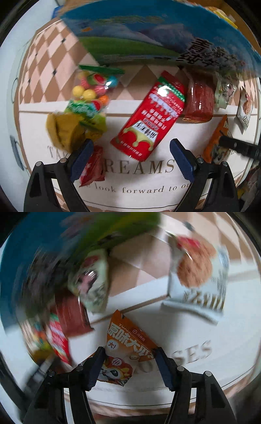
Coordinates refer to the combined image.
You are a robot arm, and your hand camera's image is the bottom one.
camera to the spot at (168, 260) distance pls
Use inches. approx. 3.9 inches
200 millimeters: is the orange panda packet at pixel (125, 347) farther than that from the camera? no
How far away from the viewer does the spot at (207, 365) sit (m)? approx. 0.119 meters
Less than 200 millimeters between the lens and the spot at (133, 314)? yes
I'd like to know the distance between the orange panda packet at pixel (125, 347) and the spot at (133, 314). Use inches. approx. 1.7 inches
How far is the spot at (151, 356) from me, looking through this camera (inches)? approx. 4.8 inches
